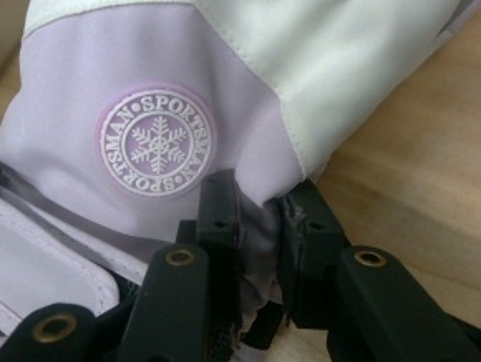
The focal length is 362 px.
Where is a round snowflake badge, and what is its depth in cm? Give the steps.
Location: (155, 142)
Edge pixels: (99, 143), (211, 143)
Size in pixels = 211 - 99 = 112 px
Physical size ~ 2.6 cm
Depth = focal length * physical size / size in pixels = 362 * 2.6 / 112 = 8.4 cm
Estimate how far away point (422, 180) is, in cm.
12.7
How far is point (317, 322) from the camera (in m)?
0.08
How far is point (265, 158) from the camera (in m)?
0.09
